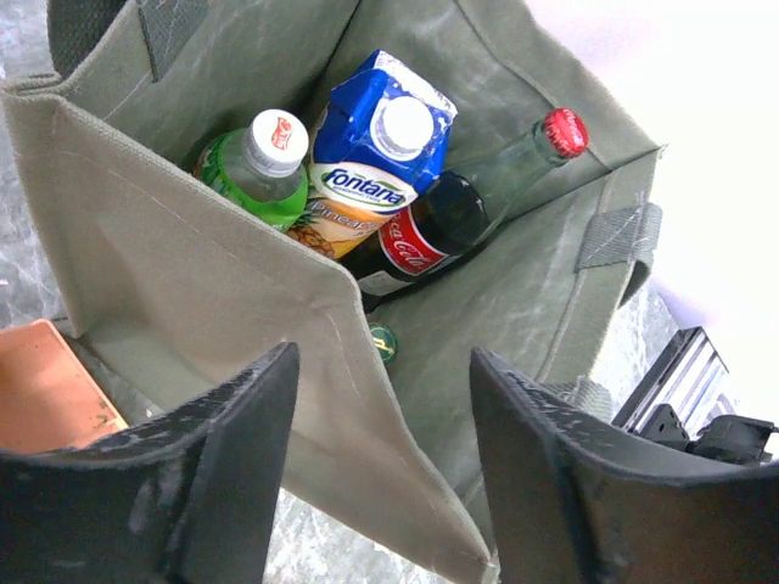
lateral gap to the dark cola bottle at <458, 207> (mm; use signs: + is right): 43
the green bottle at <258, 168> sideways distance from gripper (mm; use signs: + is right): -68
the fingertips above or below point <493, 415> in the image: above
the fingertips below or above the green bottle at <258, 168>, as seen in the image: below
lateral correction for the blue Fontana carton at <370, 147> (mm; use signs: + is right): -13
